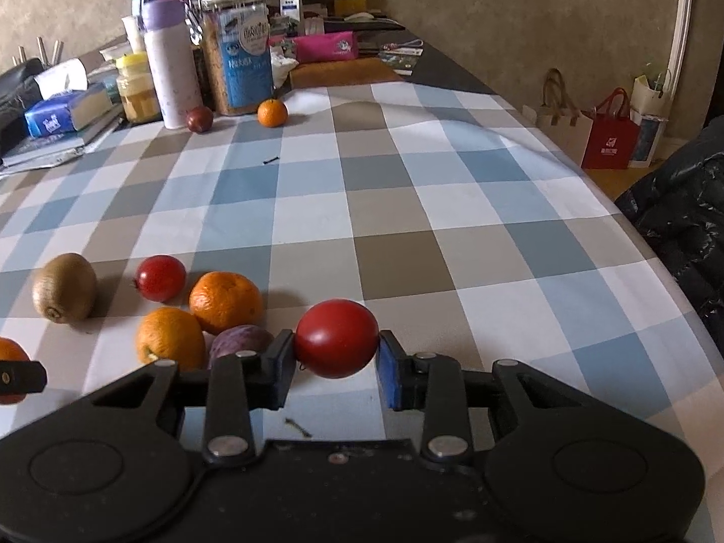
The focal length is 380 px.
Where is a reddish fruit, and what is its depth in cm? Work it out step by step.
Pixel: (337, 333)
Edge pixels: (295, 338), (378, 338)
Span in pixels = 378 - 295 = 83 px
Real span ≈ 3.0 cm
Depth = focal length * real span / span in pixels = 380 * 3.0 / 83 = 13.7 cm
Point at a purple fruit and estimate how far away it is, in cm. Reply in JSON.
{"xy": [242, 338], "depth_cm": 18.6}
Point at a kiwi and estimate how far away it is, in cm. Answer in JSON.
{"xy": [64, 288], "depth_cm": 20.8}
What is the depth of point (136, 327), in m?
0.230
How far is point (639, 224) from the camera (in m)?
0.593
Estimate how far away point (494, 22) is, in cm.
135.9
